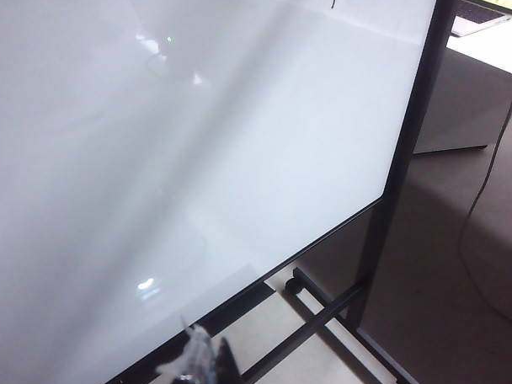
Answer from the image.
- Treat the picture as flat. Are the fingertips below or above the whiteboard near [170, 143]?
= below
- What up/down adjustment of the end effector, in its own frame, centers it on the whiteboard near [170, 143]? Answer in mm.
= 55 down
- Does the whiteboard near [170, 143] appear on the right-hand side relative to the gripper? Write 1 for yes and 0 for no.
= 0
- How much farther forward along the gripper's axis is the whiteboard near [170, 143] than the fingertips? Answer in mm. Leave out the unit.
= 291
